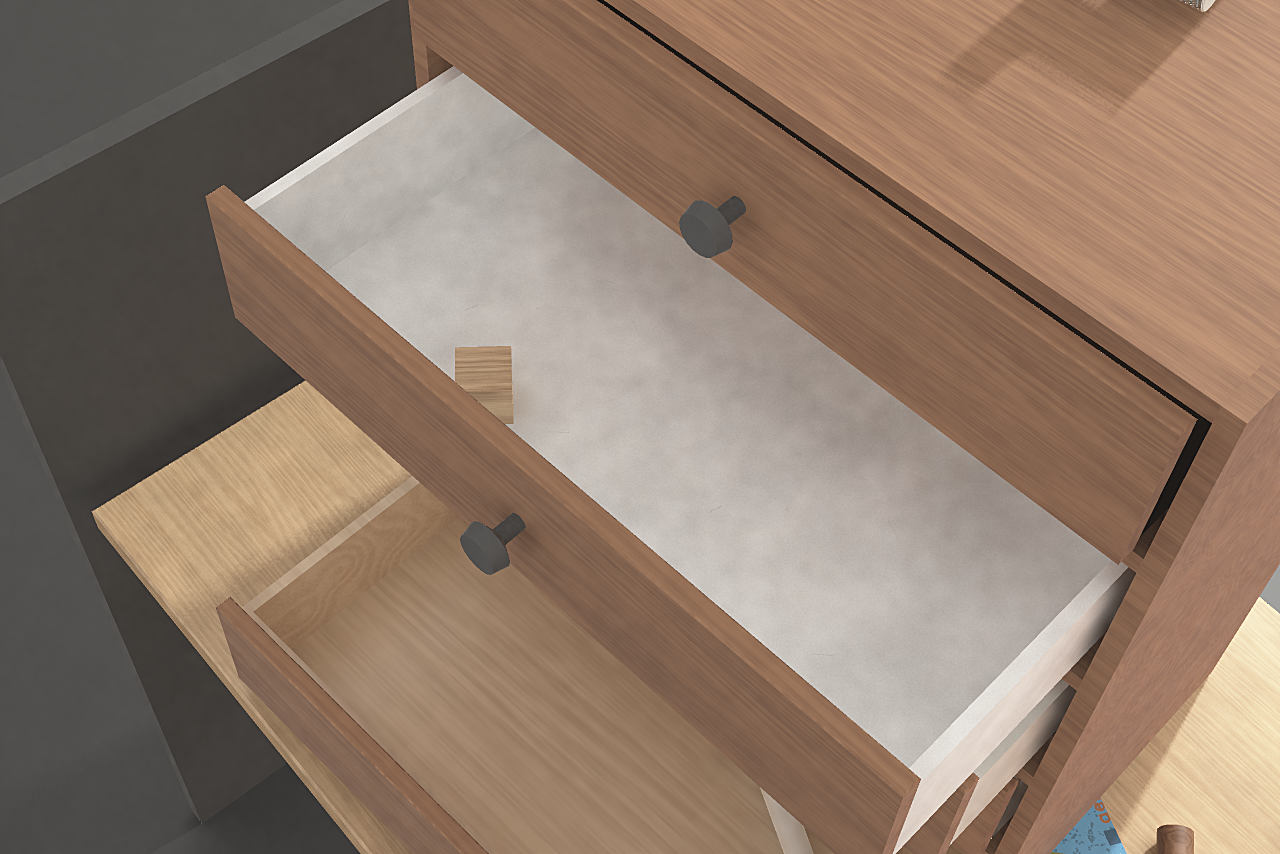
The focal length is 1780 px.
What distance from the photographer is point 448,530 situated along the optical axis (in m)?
1.34

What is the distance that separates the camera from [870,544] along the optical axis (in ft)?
3.05

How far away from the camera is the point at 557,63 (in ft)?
2.90

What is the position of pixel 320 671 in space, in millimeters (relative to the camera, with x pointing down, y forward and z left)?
(174, 1266, 227)

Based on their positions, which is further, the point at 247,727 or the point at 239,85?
the point at 247,727

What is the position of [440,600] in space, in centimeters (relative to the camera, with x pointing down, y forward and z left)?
(12.7, 130.2, 14.6)

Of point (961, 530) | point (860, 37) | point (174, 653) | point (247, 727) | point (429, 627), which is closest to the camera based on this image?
point (860, 37)

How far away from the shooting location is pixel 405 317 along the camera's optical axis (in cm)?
100.7

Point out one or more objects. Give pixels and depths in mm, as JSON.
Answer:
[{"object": "cube", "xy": [487, 378], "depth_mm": 946}]

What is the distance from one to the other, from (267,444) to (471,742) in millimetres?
314

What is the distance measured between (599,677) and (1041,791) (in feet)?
1.24

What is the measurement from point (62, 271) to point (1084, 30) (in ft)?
2.36

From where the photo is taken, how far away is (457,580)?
4.306ft

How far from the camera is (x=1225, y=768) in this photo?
1.26 m

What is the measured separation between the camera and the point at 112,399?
133.6 cm

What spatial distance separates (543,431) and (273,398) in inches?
22.44

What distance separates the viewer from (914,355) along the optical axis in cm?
80.9

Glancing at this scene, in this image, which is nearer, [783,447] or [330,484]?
[783,447]
